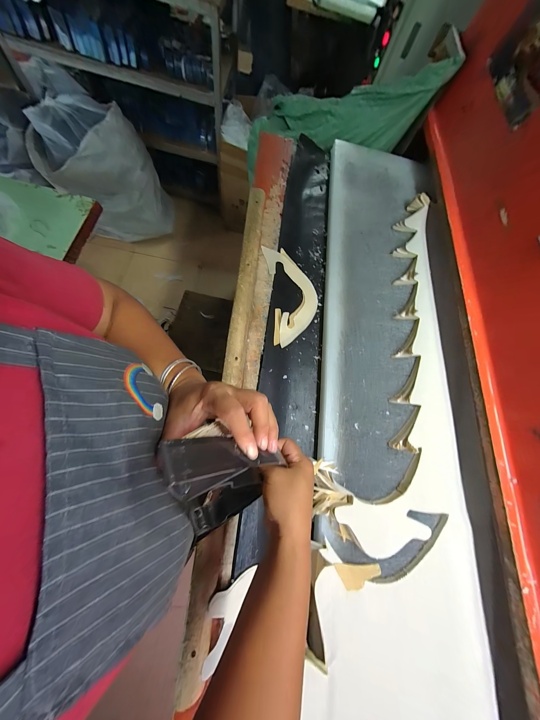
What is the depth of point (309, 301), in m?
0.557
